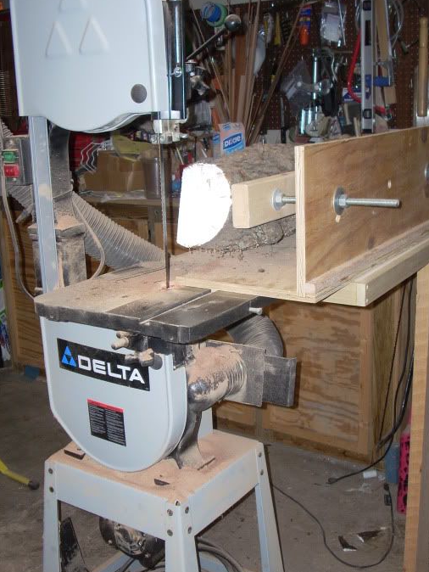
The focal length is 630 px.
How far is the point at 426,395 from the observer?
1581 millimetres

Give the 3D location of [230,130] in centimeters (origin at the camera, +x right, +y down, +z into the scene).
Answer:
(7, -66, 269)

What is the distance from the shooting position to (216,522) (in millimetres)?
2132

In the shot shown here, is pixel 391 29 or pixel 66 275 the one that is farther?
pixel 391 29

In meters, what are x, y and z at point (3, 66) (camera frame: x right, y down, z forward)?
(-1.26, -1.31, 3.83)

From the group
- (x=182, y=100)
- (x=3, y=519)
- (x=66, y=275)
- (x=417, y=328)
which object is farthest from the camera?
(x=3, y=519)

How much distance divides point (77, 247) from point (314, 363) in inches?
50.5

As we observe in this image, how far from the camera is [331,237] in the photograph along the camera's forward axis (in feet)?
3.50

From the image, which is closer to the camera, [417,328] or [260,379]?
[260,379]

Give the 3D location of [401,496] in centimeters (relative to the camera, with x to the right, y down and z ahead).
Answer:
(63, 71, 210)

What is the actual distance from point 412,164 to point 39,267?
0.83 meters

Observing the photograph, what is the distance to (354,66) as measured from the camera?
2.54 m

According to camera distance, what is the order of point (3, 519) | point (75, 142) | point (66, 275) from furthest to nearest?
point (75, 142) > point (3, 519) > point (66, 275)

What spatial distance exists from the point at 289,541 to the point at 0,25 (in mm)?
3397

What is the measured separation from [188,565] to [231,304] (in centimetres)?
47

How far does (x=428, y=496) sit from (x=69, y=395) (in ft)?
3.44

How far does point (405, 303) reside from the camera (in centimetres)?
238

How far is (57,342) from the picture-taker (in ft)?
3.97

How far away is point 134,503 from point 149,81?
756 mm

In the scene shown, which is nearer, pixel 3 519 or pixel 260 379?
pixel 260 379

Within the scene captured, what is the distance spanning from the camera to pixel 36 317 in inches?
125

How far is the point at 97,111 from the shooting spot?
1.08 meters

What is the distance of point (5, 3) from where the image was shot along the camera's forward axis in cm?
388
